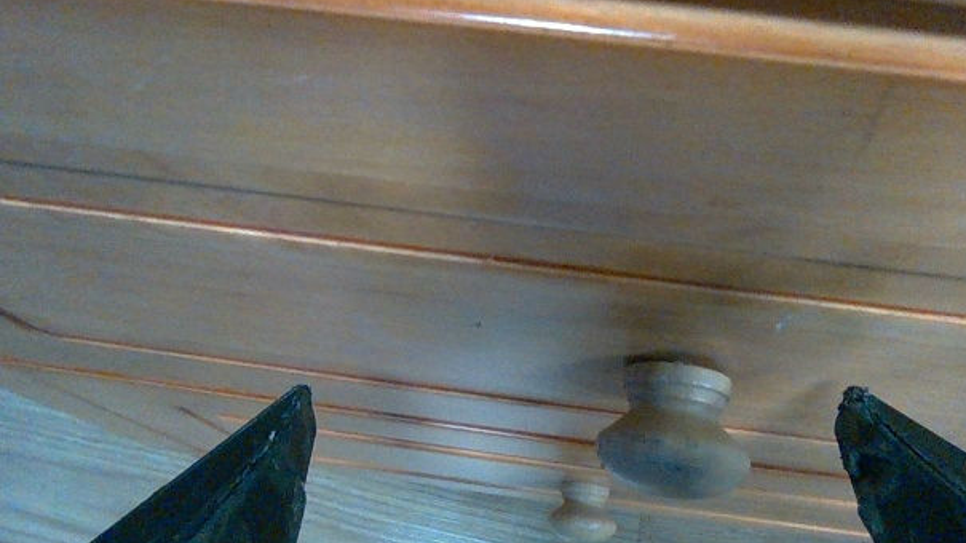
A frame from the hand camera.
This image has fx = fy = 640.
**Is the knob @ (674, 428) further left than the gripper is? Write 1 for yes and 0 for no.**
0

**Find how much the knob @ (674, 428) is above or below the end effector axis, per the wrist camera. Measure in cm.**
0.2 centimeters down.

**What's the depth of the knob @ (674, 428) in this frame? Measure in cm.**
Approx. 9.8 centimeters.

